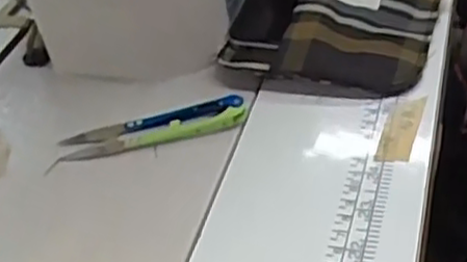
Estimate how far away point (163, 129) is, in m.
0.406
